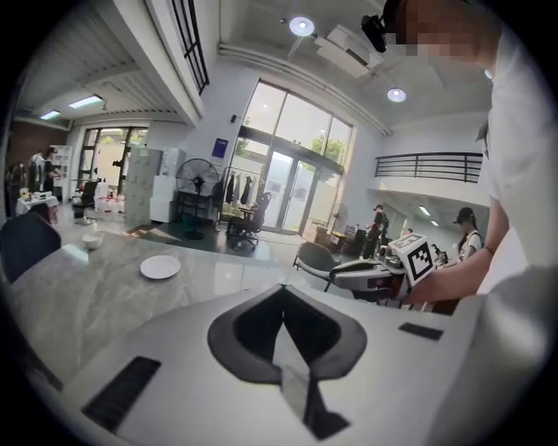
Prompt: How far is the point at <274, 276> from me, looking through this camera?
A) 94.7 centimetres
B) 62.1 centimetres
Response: B

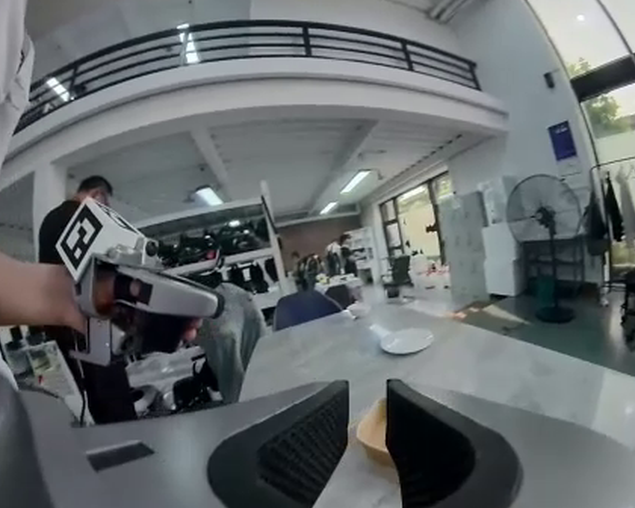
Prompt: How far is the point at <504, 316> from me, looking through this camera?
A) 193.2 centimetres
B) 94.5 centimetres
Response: A

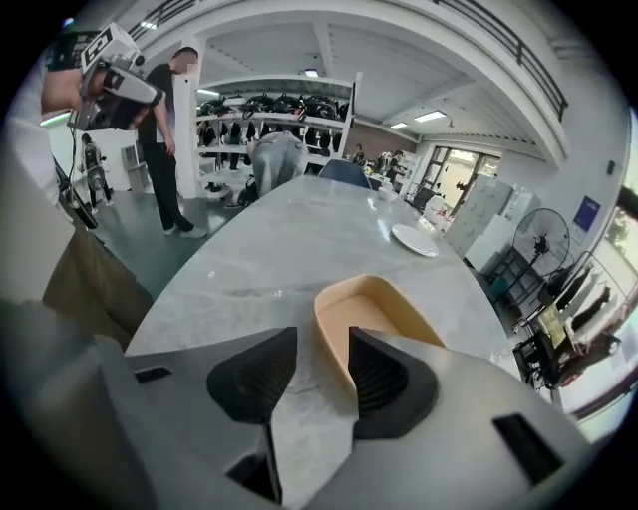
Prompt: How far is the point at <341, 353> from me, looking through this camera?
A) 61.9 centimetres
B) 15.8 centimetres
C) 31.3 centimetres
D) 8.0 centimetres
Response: B

